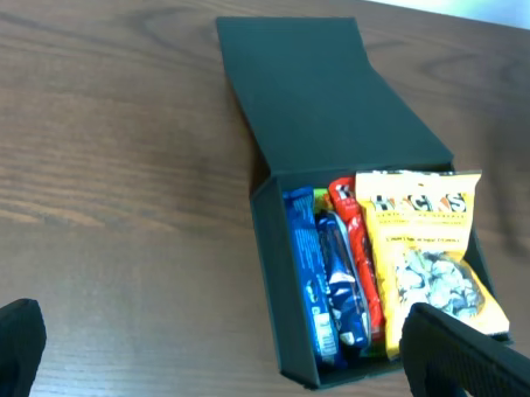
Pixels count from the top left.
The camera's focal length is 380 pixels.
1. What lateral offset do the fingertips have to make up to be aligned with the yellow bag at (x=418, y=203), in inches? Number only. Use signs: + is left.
-7.5
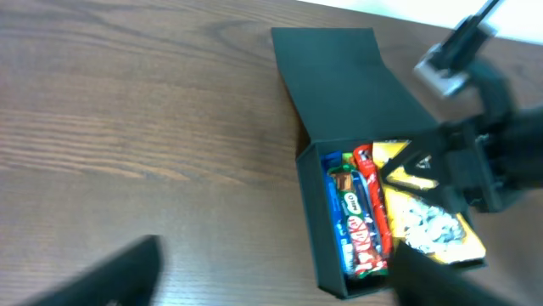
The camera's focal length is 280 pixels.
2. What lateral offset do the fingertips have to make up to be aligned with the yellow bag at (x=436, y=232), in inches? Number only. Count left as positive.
-7.9
